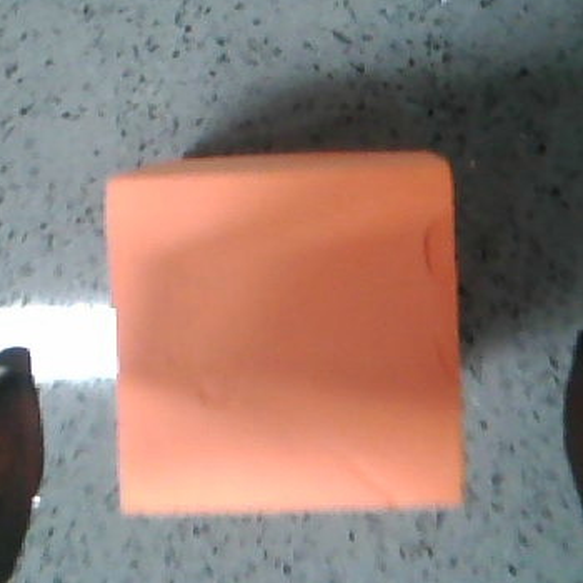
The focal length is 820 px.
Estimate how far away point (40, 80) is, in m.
0.205
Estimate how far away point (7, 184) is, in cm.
20.7
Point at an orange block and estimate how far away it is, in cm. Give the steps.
Pixel: (282, 284)
Endpoints: (119, 339), (457, 327)
Apparent size = √((457 - 119)² + (339 - 327)²) = 338 px
True size ≈ 6.0 cm
Distance from the camera = focal length × true size / apparent size = 820 × 6.0 / 338 = 14.6 cm
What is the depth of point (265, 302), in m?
0.146
